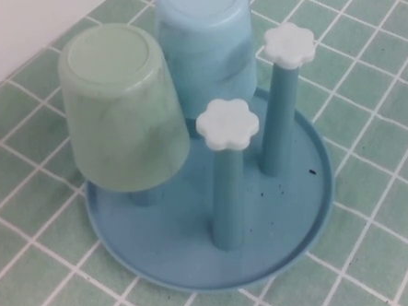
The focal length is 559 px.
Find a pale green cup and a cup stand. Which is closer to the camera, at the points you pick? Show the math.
Pale green cup: at (125, 105), depth ≈ 30.8 cm
Cup stand: at (169, 255), depth ≈ 38.5 cm
Compare the depths: 30.8 < 38.5
Closer: pale green cup
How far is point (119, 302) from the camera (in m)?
0.366
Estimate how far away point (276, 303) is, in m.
0.371
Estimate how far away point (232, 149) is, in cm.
28.6
